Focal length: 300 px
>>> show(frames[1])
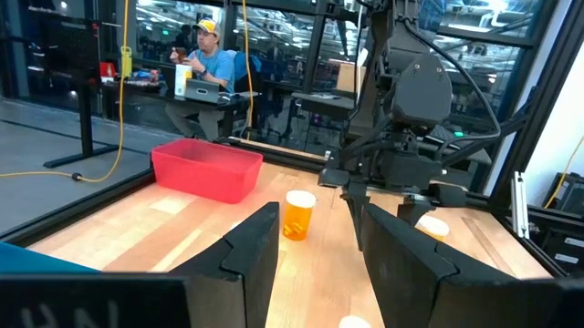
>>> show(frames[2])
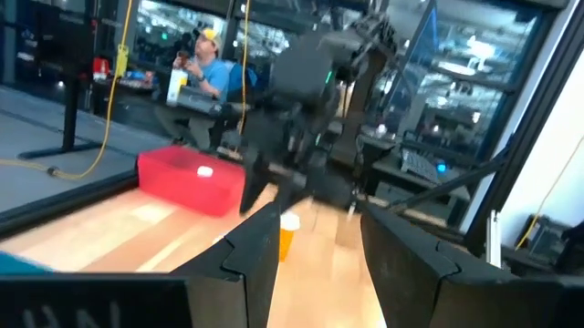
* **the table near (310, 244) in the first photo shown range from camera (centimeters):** 46
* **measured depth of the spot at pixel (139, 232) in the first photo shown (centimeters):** 41
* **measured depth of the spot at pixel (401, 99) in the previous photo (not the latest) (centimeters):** 30
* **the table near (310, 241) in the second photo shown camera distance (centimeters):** 55
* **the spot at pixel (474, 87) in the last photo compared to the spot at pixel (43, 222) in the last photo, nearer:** spot at pixel (43, 222) in the last photo
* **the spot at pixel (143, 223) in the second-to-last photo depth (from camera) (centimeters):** 43
